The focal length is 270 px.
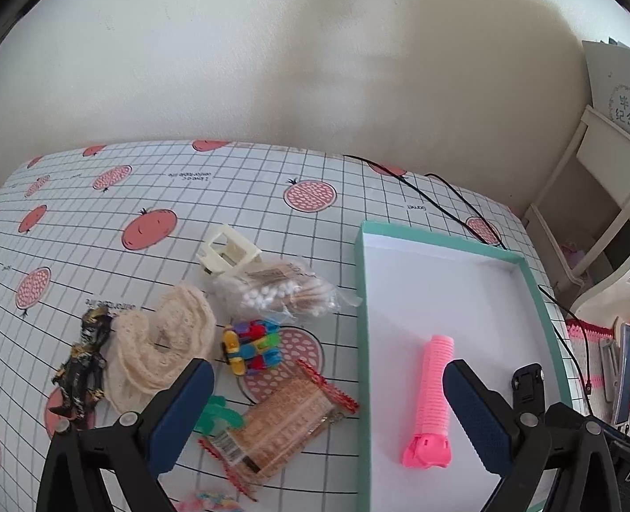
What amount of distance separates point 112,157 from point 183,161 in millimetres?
174

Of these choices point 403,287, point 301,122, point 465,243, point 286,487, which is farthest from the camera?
point 301,122

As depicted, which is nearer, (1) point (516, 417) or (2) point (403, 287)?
(1) point (516, 417)

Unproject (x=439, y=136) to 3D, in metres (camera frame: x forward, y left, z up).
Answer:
(0.421, -0.220, 0.221)

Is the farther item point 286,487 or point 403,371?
point 403,371

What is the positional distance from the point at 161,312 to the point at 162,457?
0.118 meters

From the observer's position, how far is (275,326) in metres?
0.178

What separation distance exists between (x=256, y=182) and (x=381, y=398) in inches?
11.25

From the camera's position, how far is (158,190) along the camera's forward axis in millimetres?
312

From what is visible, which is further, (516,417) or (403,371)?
(403,371)

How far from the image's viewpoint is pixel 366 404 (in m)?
0.156

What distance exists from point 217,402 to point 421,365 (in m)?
0.162

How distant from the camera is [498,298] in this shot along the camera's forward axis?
260mm

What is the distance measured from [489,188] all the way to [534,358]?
378 millimetres

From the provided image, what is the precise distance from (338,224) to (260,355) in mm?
181

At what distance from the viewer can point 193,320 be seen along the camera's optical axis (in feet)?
0.502

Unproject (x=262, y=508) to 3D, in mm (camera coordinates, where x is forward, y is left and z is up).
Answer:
(118, 38, -162)

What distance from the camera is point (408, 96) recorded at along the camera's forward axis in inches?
14.99

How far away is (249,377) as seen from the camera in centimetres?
18.1

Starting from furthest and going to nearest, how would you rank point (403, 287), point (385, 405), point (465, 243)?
point (465, 243) > point (403, 287) > point (385, 405)

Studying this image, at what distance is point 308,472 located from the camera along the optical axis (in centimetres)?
14.0

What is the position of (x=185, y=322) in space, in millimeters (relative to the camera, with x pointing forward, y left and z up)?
(151, 81, -39)

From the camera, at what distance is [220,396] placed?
6.35 inches
